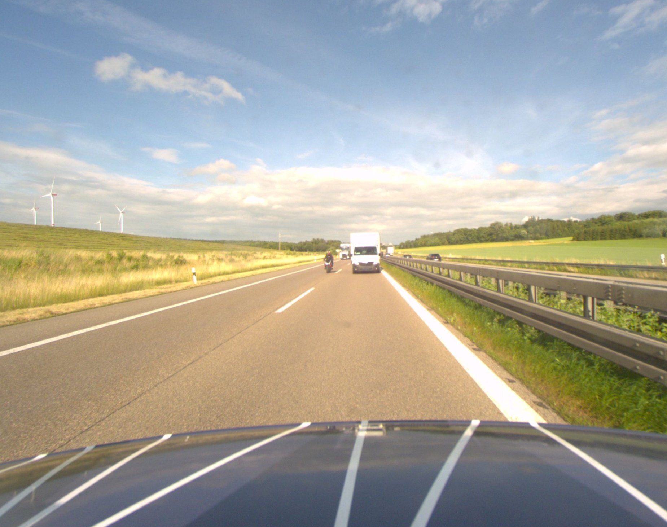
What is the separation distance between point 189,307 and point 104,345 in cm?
452

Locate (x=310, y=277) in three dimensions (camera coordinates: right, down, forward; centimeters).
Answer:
(-139, 94, 2285)

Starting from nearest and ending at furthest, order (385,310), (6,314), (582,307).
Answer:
(582,307) → (385,310) → (6,314)

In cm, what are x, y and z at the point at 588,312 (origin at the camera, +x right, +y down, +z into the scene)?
(285, 54, 337)

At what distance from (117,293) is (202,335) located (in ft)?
42.0

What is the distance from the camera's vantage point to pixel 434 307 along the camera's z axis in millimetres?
8782

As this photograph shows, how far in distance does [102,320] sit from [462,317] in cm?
983

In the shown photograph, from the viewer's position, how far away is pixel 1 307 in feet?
41.5

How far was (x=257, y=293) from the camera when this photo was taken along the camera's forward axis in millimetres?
14767

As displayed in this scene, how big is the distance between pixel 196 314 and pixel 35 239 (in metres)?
53.6

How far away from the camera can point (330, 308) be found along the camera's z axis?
396 inches

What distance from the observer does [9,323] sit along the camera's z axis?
32.5 ft

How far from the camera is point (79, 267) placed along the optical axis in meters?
29.8

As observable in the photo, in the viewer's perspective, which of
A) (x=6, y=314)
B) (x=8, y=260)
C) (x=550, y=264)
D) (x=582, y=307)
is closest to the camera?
(x=582, y=307)

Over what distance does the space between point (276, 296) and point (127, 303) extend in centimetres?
561

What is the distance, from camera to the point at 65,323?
1004cm

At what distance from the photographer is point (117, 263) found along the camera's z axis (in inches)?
1396

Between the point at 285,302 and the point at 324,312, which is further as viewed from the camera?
the point at 285,302

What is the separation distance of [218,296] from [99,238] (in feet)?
211

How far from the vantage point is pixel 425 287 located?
39.9 feet

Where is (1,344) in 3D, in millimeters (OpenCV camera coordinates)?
(-6933, 1708, 7773)

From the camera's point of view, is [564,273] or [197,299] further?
[564,273]

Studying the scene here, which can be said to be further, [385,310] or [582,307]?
[385,310]
